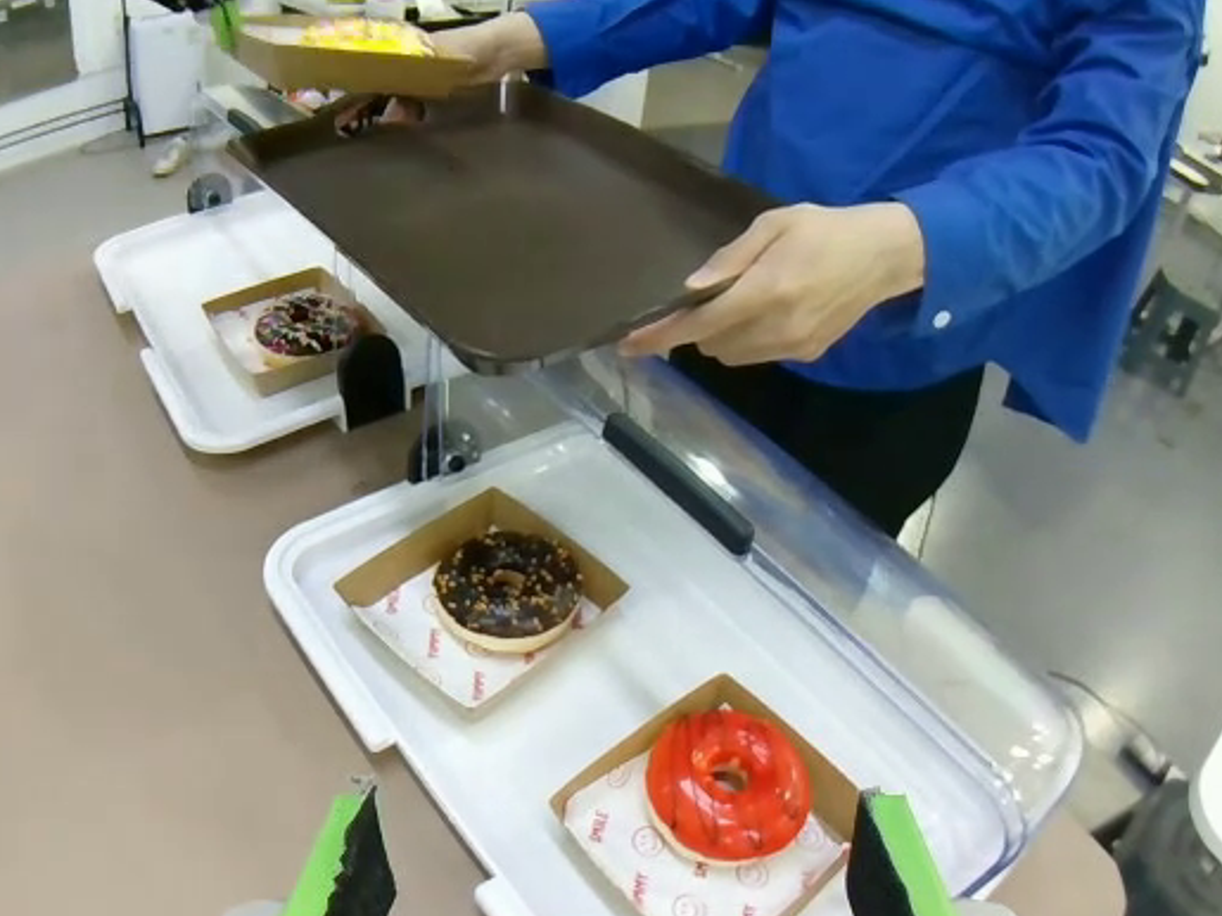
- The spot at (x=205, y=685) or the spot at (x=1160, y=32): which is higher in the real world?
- the spot at (x=1160, y=32)
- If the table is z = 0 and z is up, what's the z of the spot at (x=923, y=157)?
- 244 mm
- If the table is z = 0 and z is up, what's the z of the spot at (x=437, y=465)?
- 40 mm
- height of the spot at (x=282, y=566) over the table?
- 25 mm
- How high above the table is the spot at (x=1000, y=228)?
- 275 mm
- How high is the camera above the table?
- 440 mm
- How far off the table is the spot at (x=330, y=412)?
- 16 mm
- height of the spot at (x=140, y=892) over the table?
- 0 mm
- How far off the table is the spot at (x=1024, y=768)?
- 160 mm
